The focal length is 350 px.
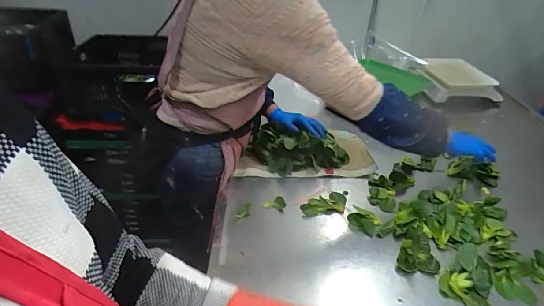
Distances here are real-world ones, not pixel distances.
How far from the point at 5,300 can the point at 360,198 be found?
775mm

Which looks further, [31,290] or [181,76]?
[181,76]

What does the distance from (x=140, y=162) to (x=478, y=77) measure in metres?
1.22

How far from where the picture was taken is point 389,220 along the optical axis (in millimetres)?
794

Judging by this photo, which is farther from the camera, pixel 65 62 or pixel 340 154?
pixel 65 62

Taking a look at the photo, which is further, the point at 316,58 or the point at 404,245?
the point at 404,245

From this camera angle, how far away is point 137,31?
1.21m

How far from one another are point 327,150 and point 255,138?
199 millimetres

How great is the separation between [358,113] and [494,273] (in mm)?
412

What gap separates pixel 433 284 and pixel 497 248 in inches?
6.62

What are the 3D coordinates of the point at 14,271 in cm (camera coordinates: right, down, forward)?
(-13.5, 6.2, 18.3)

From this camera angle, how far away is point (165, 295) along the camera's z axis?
0.38 m

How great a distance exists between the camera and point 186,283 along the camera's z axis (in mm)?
387

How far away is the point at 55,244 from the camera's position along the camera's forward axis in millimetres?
215

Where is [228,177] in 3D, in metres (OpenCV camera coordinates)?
(-0.105, 0.058, 0.847)

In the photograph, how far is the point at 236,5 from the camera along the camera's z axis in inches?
23.91

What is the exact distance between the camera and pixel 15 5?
1.33 metres

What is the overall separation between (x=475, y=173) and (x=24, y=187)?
3.340 feet

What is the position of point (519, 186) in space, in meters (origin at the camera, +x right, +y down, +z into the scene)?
(0.702, 0.096, 0.989)

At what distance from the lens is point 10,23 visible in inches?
50.83

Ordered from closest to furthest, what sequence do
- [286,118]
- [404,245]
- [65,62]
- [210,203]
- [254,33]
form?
[254,33]
[404,245]
[210,203]
[286,118]
[65,62]

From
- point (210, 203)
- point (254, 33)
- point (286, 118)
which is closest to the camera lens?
point (254, 33)

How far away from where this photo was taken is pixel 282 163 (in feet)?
3.05
